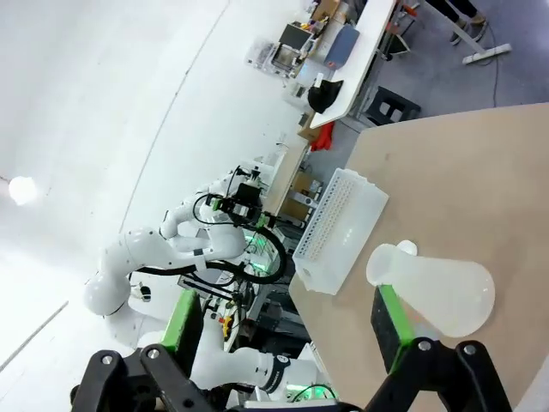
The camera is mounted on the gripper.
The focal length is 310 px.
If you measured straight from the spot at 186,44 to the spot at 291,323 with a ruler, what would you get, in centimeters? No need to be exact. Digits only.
389
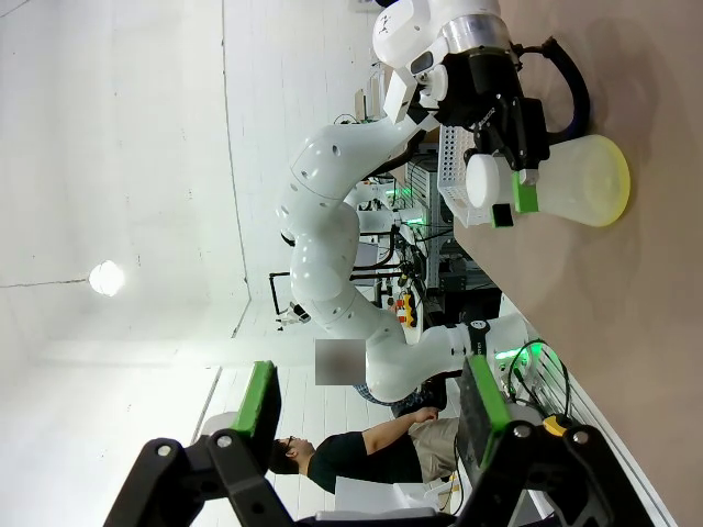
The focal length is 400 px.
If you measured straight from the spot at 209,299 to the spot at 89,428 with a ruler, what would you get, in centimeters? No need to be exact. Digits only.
239
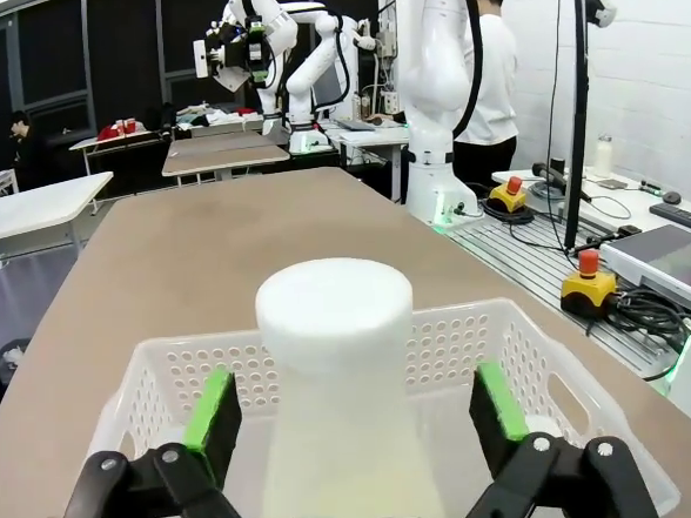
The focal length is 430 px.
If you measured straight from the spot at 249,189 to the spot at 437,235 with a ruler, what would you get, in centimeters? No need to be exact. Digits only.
50
